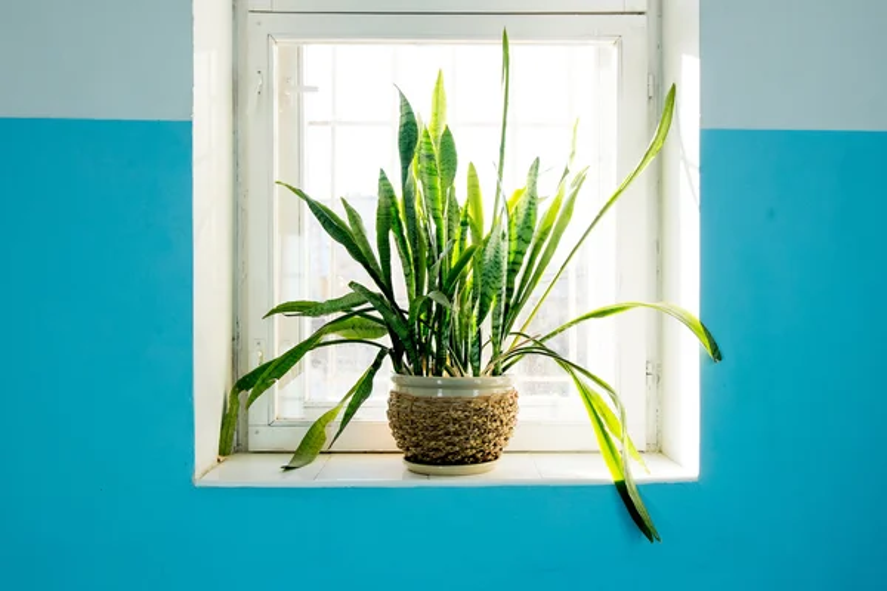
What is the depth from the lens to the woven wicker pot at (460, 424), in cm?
166.9
